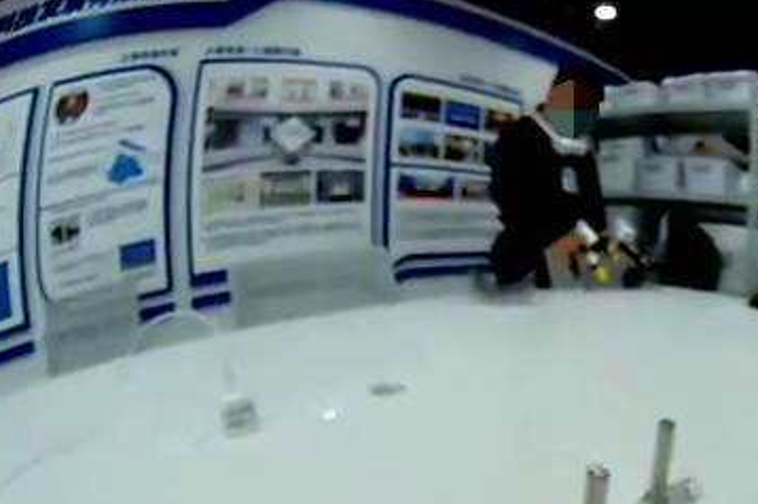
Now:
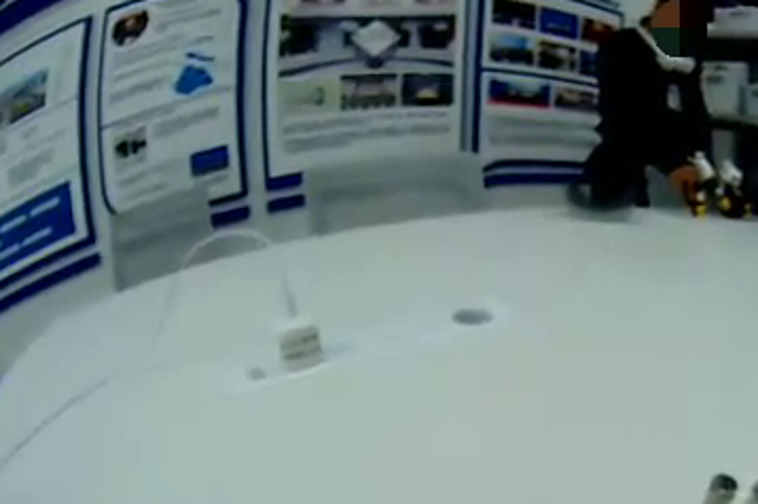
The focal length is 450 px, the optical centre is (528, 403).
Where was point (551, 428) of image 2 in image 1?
[459, 467]
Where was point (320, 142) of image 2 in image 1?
[240, 240]
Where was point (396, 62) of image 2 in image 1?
[311, 159]
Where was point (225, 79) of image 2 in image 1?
[154, 171]
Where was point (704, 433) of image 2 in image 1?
[595, 458]
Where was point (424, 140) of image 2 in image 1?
[338, 237]
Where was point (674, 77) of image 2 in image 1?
[569, 160]
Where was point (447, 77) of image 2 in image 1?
[359, 173]
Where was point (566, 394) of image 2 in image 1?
[471, 442]
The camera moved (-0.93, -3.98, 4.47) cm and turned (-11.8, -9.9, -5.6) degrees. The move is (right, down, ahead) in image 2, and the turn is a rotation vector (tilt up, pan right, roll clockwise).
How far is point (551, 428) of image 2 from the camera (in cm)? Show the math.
Match in image 1: (459, 467)
Lens distortion: small
With the camera's turn undone = (459, 467) rotated by (11.8, 9.9, 5.6) degrees = (536, 370)
Disparity in y = 370 - 428 = -58 px
Pixels from centre = 370 - 403 = -33 px
Depth = (focal length * move down - pixels from centre * move ahead) / disparity = (450 * (-3.98) - (-33) * 4.47) / (-58) = (-1791 - (-147.51)) / (-58) = -1643.49 / (-58) = 28.3 cm
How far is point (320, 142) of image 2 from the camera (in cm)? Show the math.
Match in image 1: (240, 240)
Lens distortion: too large to triangulate
Depth ~ 156.1 cm
